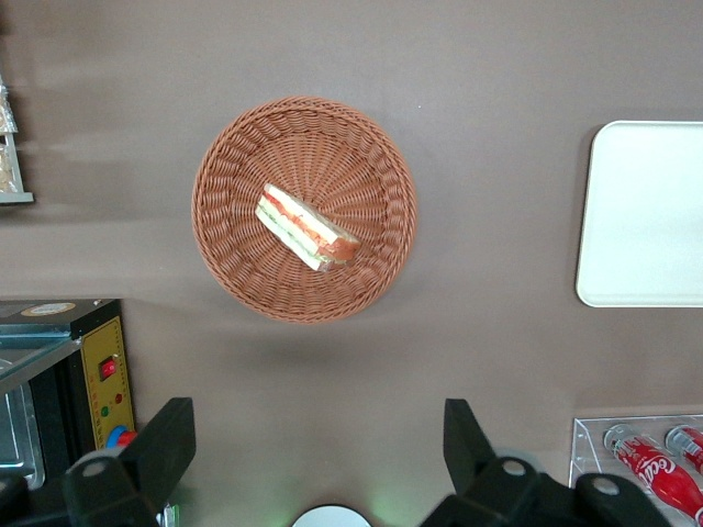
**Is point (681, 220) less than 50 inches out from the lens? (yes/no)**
Yes

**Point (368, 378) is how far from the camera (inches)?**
26.0 inches

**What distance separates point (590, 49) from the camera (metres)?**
0.570 metres

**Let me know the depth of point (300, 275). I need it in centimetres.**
61.3 centimetres

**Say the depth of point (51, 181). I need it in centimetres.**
59.5 centimetres

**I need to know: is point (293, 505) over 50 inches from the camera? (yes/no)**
No

